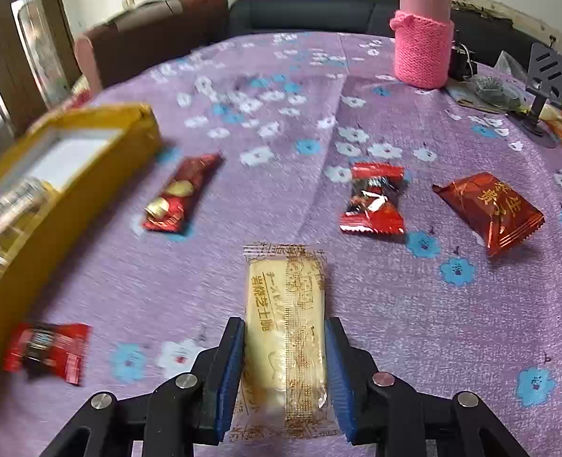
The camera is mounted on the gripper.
(1) Determine whether the point at <298, 447> is positioned farther from the camera than the point at <62, 246>.
Solution: Nope.
(2) Quick one: depth of the point at <132, 97>?
Solution: ~34.0 cm.
(3) Tell me how far into the scene the point at <399, 226> sits, measured from the camera.
Solution: ~15.6 cm.
